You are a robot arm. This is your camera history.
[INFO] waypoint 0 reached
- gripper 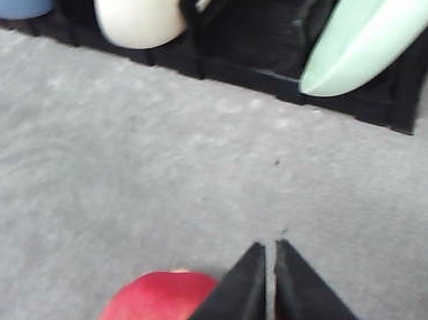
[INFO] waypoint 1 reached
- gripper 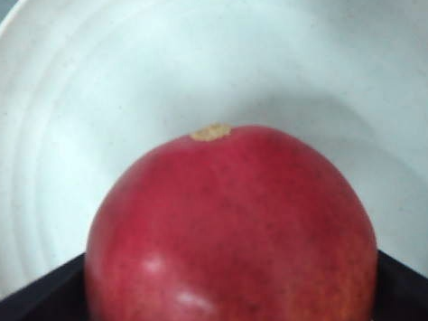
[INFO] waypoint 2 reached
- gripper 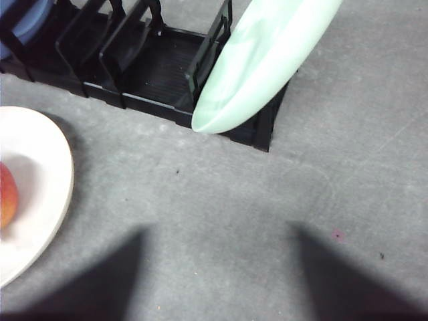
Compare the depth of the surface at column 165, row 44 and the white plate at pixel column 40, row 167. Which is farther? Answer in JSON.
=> {"result": "surface at column 165, row 44"}
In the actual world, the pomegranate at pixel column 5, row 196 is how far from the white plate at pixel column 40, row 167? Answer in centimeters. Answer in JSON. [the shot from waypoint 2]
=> {"result_cm": 5.3}
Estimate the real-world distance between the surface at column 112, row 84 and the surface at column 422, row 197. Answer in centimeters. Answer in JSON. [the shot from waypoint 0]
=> {"result_cm": 26.0}
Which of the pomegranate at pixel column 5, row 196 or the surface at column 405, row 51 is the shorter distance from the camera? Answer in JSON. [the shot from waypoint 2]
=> {"result": "pomegranate at pixel column 5, row 196"}
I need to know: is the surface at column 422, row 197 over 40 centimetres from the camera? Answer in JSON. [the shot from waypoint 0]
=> {"result": false}
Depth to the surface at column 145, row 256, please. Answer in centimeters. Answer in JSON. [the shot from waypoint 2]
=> {"result_cm": 26.9}
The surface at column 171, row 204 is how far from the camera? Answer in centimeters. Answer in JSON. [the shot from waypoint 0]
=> {"result_cm": 35.8}
